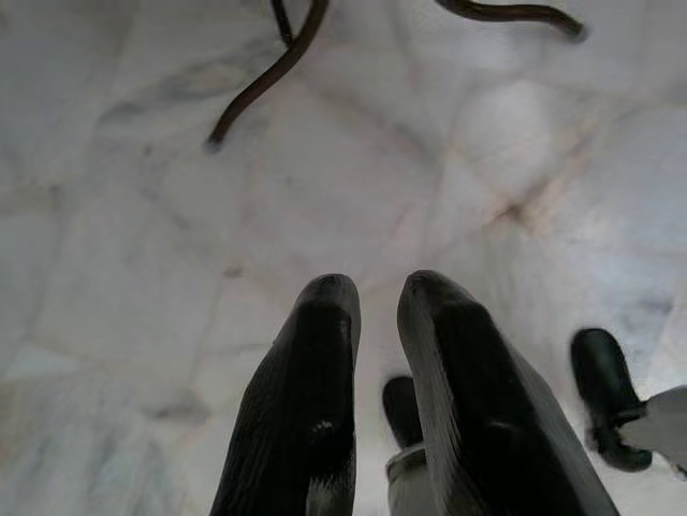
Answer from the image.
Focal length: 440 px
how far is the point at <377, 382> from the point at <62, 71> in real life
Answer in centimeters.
86.4 cm

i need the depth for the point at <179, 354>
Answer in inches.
29.1 in

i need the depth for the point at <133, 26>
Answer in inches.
33.9 in

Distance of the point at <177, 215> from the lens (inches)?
31.4 in

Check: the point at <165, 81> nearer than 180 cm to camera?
Yep

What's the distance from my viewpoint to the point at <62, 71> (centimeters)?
86.7 cm

